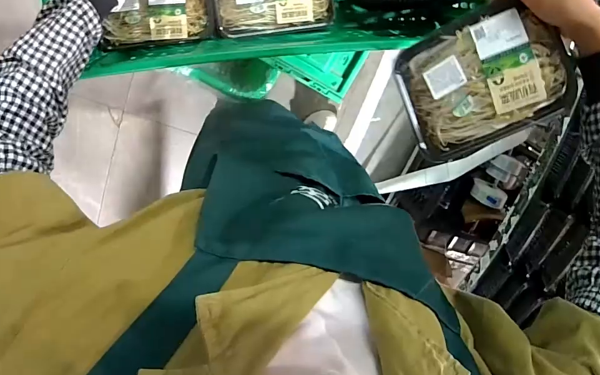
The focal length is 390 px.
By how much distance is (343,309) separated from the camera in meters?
0.264

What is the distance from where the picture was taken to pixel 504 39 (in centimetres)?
31.3

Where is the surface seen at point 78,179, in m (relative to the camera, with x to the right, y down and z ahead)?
(-0.878, -0.009, 1.370)

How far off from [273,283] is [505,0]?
0.328 m

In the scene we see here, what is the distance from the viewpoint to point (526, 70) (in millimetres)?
306

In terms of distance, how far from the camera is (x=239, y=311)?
0.205 meters

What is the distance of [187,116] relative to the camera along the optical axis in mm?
1350

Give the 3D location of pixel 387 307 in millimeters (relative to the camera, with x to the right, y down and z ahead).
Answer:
(57, 76, 233)

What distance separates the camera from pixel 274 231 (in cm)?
28.7

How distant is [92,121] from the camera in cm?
127.2

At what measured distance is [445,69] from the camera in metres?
0.358

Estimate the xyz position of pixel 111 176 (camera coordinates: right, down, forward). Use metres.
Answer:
(-0.730, -0.026, 1.385)

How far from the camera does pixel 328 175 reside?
1.768 ft
